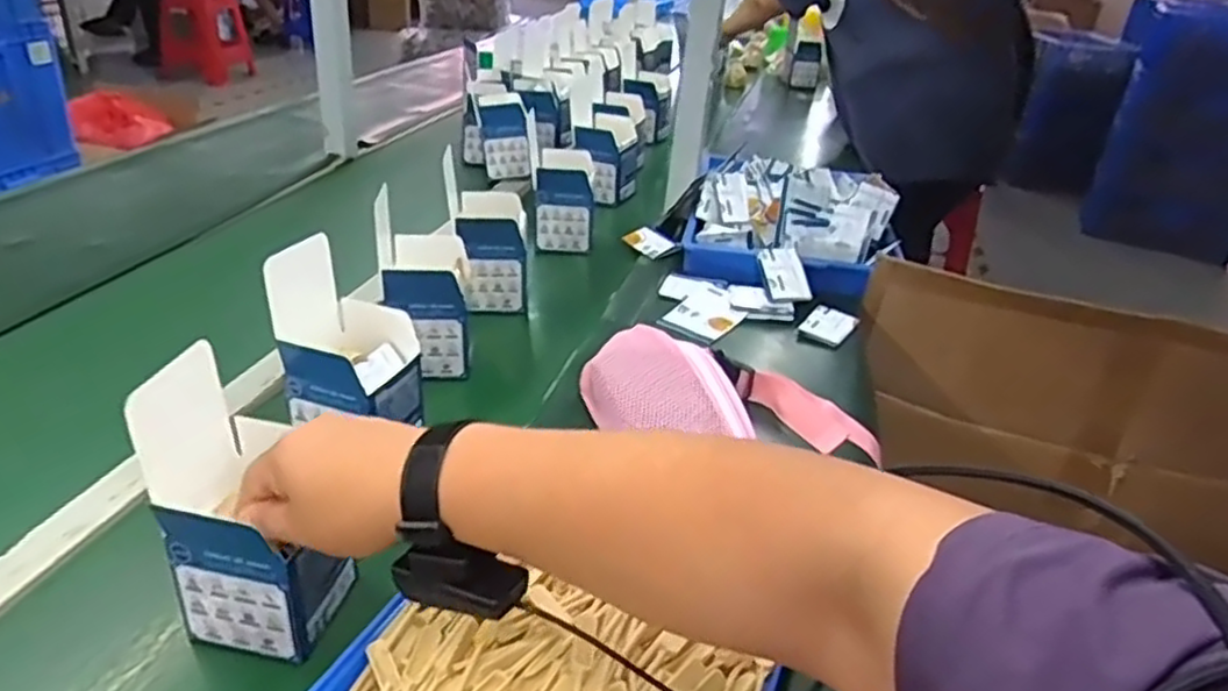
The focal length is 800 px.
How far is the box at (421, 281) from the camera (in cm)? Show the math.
Endpoints: (383, 184), (462, 379)
Real span: about 21.1 cm
Span in the image = sqrt((462 - 383)^2 + (379 - 184)^2) = 210 px
Distance from the camera = focal length * real span / span in the image = 800 * 21.1 / 210 = 80.4 cm
